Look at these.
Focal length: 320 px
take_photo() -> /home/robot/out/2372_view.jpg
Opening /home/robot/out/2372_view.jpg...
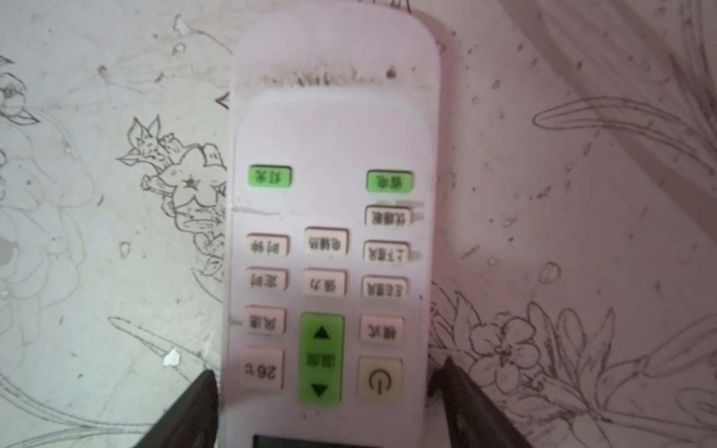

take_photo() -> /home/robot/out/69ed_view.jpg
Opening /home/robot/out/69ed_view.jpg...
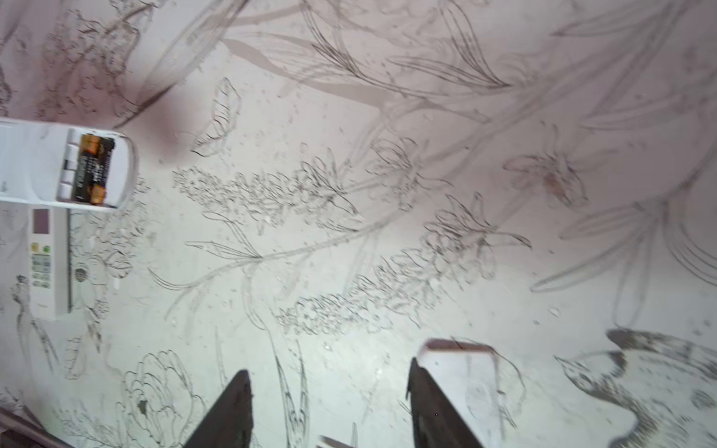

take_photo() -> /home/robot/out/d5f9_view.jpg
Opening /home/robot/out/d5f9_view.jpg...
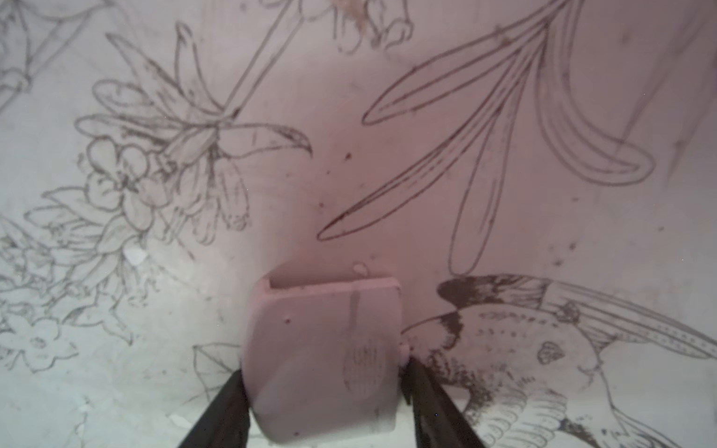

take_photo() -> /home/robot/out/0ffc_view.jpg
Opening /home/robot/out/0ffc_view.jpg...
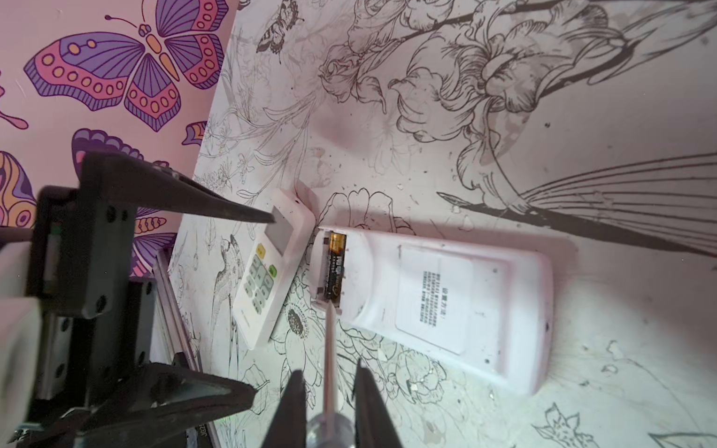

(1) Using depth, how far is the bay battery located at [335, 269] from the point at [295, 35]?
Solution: Around 22.3 cm, point to point.
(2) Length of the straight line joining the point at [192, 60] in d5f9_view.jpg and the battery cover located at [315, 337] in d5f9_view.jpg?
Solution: Looks like 6.9 cm.
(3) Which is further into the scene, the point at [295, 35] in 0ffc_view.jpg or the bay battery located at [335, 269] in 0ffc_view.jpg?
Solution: My answer is the point at [295, 35] in 0ffc_view.jpg.
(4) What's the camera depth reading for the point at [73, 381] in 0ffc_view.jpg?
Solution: Roughly 14.6 cm.
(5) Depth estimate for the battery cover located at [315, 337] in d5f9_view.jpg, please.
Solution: Depth: 8.3 cm.
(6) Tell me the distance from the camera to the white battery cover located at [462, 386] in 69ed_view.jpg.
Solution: Around 19.3 cm.
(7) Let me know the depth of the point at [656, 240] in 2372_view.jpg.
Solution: The point at [656, 240] in 2372_view.jpg sits about 10.2 cm away.
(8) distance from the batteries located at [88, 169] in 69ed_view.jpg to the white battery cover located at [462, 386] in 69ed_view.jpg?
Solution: Roughly 27.2 cm.
